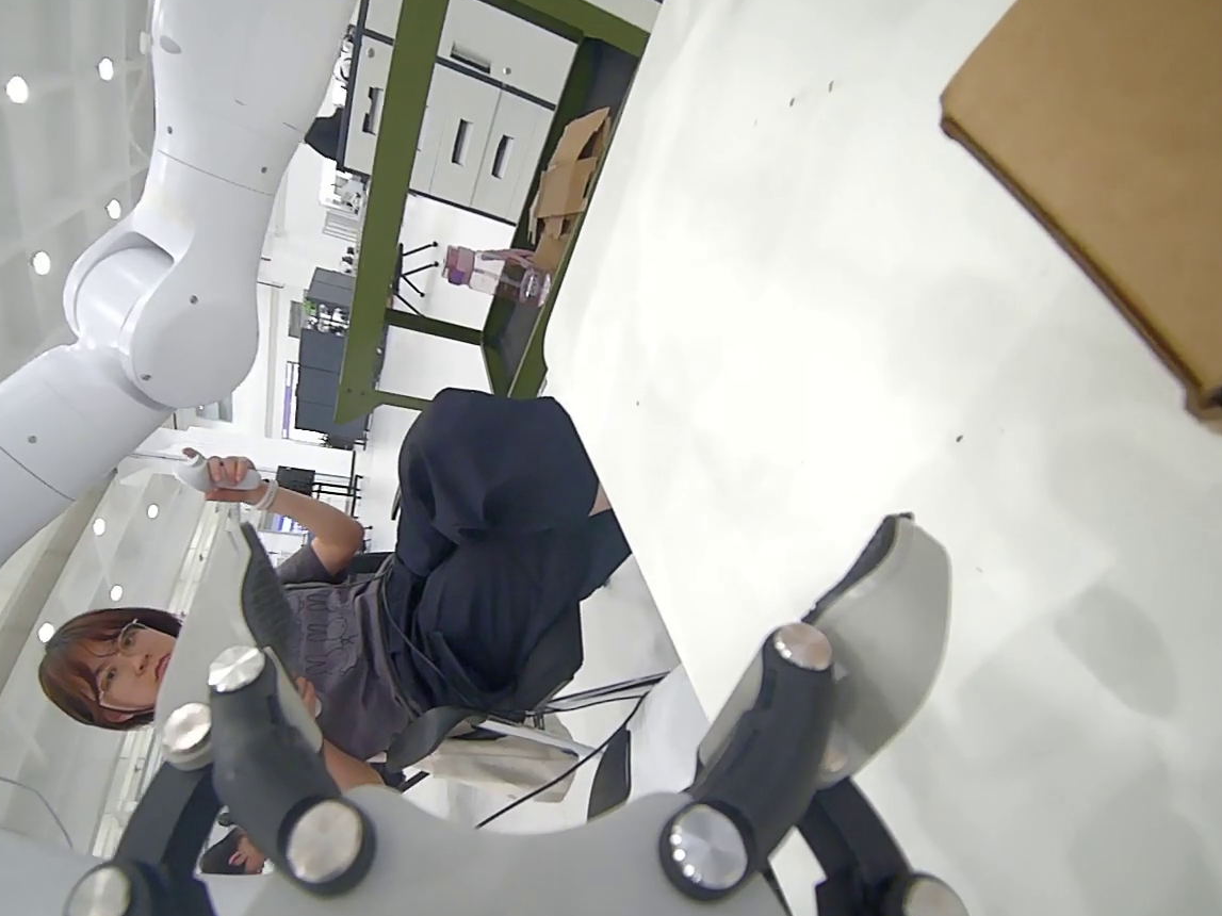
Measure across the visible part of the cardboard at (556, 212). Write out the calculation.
Physical size: about 25.2 cm
Edge pixels: (538, 268), (589, 114)
Apparent size = sqrt((589 - 538)^2 + (268 - 114)^2) = 162 px
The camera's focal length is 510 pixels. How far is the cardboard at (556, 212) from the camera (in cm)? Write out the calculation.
Depth = focal length * physical size / apparent size = 510 * 25.2 / 162 = 79.3 cm
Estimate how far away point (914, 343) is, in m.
0.172
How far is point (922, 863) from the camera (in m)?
0.153
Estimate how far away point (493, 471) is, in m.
0.594
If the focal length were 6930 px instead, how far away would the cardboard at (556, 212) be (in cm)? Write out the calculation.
Depth = focal length * physical size / apparent size = 6930 * 25.2 / 162 = 1078.0 cm
